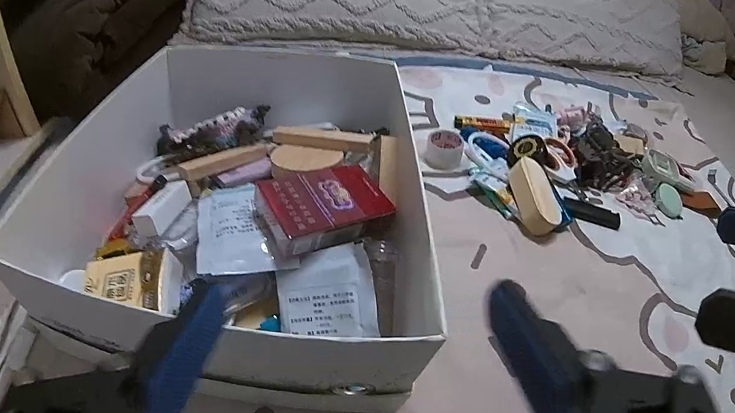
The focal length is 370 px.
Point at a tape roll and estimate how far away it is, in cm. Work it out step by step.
Position in the image: (445, 148)
Endpoints: (426, 147), (464, 153)
Apparent size = √((464 − 426)² + (153 − 147)²) = 38 px
Actual size ≈ 4.5 cm
Depth = focal length × actual size ÷ apparent size = 370 × 4.5 ÷ 38 = 43.8 cm
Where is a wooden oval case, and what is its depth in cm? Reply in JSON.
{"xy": [534, 193], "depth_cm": 33.6}
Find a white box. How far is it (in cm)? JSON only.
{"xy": [54, 217], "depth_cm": 20.3}
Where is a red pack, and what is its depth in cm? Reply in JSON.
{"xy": [323, 203], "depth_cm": 24.9}
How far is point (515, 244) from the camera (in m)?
0.33
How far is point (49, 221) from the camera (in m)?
0.20
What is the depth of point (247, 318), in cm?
24.1
